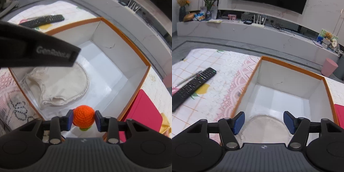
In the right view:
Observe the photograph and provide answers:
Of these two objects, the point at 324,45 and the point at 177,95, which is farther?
the point at 324,45

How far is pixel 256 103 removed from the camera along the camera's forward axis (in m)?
0.33

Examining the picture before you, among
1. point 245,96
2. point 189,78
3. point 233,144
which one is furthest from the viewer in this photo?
point 189,78

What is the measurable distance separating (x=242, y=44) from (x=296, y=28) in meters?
0.95

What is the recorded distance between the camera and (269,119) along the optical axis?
29.1 centimetres

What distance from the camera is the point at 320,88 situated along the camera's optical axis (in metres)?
0.31

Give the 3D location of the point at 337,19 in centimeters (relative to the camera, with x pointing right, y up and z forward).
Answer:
(134.4, 117.4, 121.8)

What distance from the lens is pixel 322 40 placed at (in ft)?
4.98

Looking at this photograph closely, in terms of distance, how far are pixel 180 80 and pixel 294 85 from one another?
1.357 ft

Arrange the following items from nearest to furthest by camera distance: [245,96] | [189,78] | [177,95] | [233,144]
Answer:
[233,144] < [245,96] < [177,95] < [189,78]

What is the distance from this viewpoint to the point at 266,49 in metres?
1.60

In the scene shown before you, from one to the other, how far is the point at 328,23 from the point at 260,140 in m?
2.02

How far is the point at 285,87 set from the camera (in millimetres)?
366

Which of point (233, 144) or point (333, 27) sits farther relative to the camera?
point (333, 27)

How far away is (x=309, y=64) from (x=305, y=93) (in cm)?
138.9

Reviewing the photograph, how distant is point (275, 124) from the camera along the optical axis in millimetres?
283

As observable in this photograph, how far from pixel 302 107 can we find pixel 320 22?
1772mm

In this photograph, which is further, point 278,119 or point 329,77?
point 329,77

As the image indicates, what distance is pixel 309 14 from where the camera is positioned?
1.32 m

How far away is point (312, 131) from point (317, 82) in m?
0.28

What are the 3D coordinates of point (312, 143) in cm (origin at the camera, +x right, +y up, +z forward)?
(3.4, -3.6, 5.5)

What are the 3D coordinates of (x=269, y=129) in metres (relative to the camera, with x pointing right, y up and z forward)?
(0.029, -0.113, 0.269)

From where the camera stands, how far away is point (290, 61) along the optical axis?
1.46m
